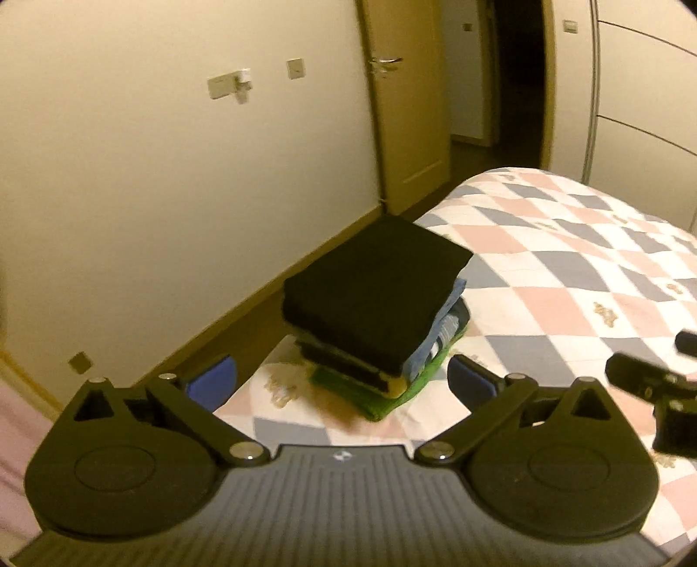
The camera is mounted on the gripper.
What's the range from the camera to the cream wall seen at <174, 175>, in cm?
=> The camera's distance to the cream wall seen at <174, 175> comes out to 111.6 centimeters.
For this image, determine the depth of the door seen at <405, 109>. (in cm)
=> The door seen at <405, 109> sits 184.0 centimeters from the camera.
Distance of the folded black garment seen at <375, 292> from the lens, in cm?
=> The z-distance from the camera to the folded black garment seen at <375, 292> is 47.6 centimeters.
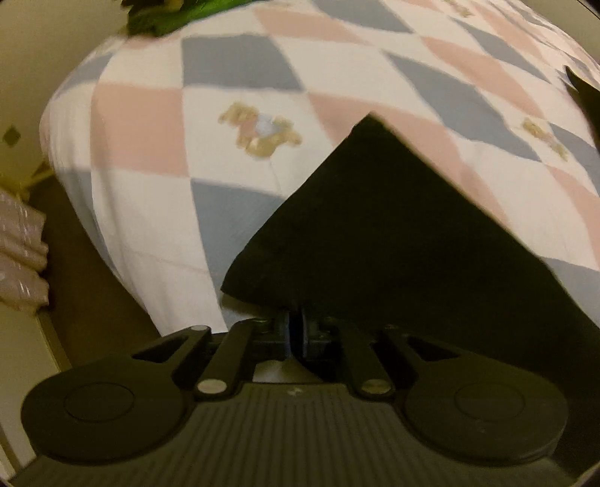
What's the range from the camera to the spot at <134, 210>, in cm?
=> The camera's distance to the spot at <134, 210> comes out to 18.2 centimeters.
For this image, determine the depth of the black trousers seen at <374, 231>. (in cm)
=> The black trousers seen at <374, 231> sit 16.8 centimeters from the camera.
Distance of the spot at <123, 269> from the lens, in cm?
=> The z-distance from the camera to the spot at <123, 269> is 19.9 centimeters.
